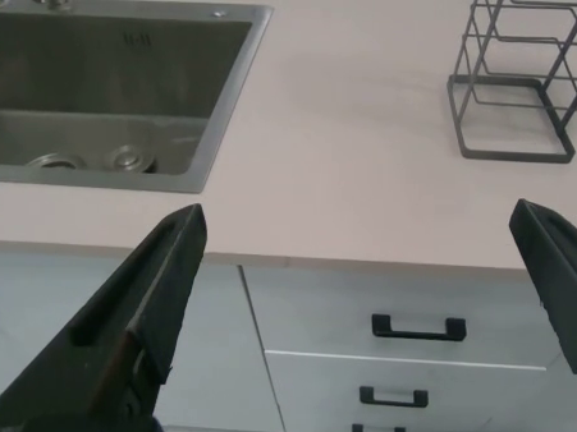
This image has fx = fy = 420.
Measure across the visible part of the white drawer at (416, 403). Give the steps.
Actual size ≈ 36.6 cm
Edges: (275, 394), (507, 409)
Size in the image = √((507 - 275)² + (409 - 394)²) = 232 px
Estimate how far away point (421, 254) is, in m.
0.329
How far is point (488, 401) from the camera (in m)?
0.628
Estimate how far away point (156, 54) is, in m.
0.647
